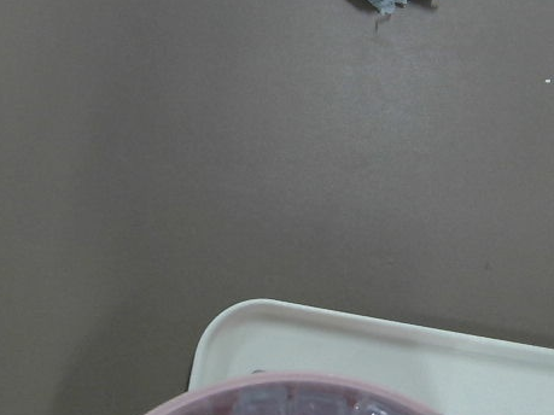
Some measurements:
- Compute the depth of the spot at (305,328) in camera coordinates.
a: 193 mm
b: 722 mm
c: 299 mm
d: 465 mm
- c
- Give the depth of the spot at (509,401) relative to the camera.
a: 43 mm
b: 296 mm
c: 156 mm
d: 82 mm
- b
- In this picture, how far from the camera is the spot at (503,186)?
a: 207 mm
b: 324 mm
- b
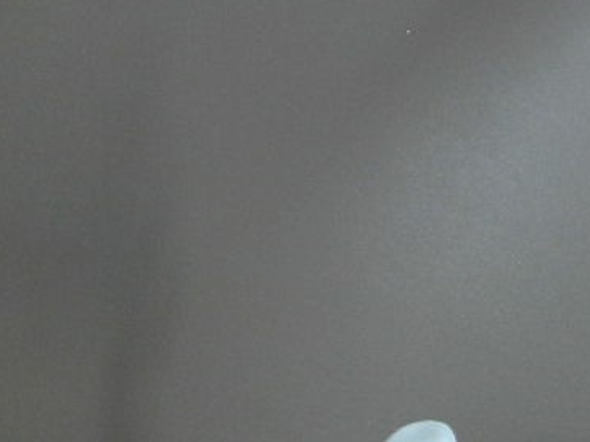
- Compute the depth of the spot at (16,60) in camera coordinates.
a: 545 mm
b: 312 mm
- b
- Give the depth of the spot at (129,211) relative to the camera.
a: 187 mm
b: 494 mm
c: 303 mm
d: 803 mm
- c
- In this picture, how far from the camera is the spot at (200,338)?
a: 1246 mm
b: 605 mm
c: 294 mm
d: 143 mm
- c
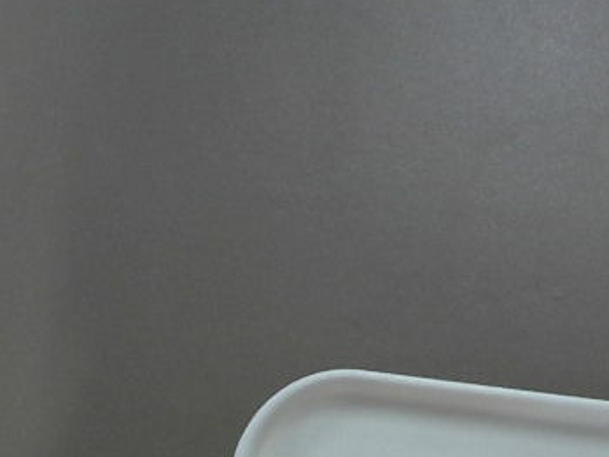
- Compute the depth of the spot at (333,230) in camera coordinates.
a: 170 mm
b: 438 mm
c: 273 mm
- c
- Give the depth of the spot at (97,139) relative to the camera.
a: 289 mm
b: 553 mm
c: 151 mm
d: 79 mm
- a
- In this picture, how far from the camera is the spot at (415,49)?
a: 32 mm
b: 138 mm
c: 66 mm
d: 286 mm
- d
